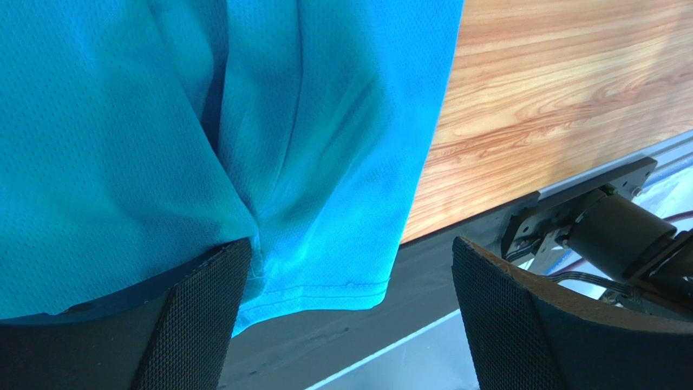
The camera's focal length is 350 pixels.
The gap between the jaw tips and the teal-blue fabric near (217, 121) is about 7.0 cm.
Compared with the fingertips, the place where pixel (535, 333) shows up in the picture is lower.
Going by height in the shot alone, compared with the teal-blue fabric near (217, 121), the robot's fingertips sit lower.
